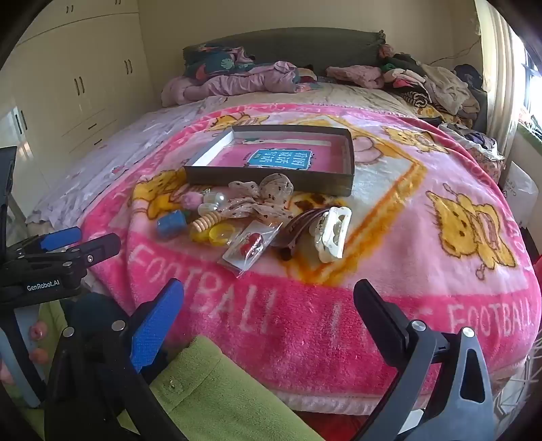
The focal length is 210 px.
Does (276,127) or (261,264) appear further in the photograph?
(276,127)

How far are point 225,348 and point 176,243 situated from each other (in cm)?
16.5

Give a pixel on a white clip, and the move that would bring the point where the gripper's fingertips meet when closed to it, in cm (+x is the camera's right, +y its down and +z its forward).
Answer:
[331,234], offset (7.1, -2.4, 10.2)

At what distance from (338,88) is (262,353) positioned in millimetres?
1627

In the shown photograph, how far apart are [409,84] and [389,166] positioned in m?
1.446

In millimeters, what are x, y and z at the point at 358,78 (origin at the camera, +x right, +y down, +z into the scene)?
(707, -1146, 1242)

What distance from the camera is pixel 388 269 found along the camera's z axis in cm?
21.3

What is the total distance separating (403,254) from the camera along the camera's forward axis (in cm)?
22.0

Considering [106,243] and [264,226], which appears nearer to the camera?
[106,243]

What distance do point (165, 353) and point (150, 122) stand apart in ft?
4.184

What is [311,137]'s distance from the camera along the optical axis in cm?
46.9

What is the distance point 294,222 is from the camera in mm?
259

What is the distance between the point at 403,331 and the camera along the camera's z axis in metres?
0.061

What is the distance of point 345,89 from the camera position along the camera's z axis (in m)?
1.185

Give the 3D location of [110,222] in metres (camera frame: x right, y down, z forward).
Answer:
(-0.334, -0.002, 0.344)

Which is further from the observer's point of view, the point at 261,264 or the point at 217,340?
the point at 261,264

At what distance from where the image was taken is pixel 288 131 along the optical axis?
48.0cm

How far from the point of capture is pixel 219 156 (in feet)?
1.491
